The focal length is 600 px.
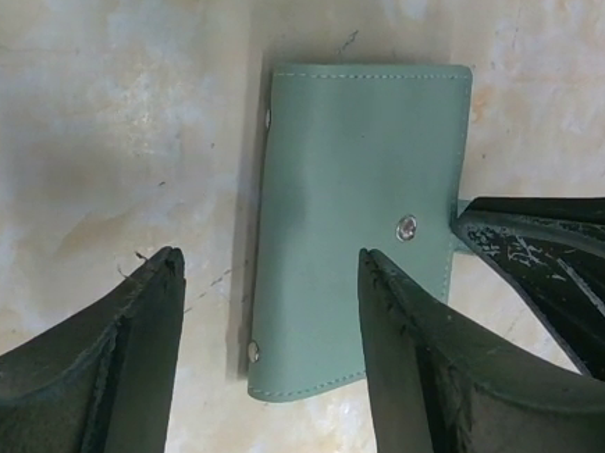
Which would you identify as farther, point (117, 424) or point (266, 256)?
point (266, 256)

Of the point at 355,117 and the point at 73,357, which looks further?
the point at 355,117

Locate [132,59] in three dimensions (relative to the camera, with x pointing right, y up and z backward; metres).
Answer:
(-0.044, 0.043, -0.149)

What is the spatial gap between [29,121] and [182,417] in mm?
103

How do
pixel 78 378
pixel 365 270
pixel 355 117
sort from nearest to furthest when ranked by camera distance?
pixel 78 378, pixel 365 270, pixel 355 117

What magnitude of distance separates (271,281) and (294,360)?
27mm

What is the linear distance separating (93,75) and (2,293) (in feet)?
0.193

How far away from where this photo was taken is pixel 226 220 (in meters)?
0.180

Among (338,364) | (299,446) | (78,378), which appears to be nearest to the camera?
(78,378)

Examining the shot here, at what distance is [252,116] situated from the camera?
175 millimetres

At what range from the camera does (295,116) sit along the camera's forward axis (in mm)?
172

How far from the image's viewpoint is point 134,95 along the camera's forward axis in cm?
15.2

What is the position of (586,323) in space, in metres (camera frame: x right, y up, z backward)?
(0.089, -0.030, -0.195)

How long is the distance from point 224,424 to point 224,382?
0.052ft

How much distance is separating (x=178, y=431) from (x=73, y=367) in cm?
12.4

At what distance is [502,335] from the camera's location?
0.953 ft

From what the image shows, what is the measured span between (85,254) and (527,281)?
13.8 cm

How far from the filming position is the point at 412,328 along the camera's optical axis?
0.320 feet

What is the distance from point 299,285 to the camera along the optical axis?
18.6cm

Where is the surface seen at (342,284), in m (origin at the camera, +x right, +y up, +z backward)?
(0.013, -0.018, -0.195)

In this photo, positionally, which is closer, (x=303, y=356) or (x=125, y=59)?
(x=125, y=59)

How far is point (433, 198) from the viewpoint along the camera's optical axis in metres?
0.205

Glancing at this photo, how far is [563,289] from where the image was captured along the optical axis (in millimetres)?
192
